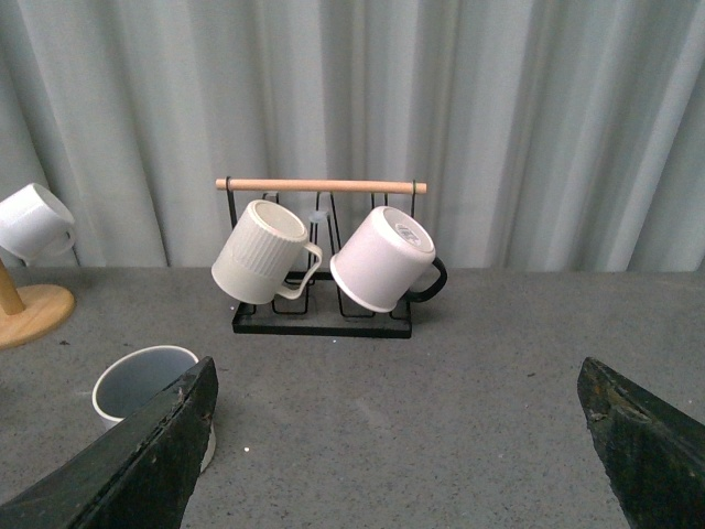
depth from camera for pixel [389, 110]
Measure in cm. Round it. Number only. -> 60
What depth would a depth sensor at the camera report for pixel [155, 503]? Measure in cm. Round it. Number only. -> 7
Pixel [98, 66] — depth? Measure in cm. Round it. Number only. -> 54
